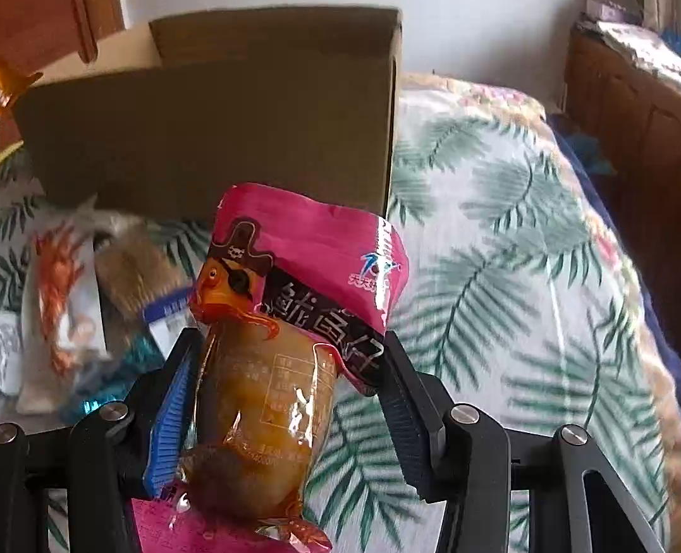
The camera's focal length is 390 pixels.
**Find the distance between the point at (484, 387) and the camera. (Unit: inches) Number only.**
7.3

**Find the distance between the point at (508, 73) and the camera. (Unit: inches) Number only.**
69.8

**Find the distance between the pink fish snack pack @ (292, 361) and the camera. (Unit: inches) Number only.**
3.8

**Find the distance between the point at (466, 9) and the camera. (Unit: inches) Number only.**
61.3

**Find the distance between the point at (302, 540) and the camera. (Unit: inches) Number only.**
3.0

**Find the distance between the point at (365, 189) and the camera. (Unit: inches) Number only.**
8.8

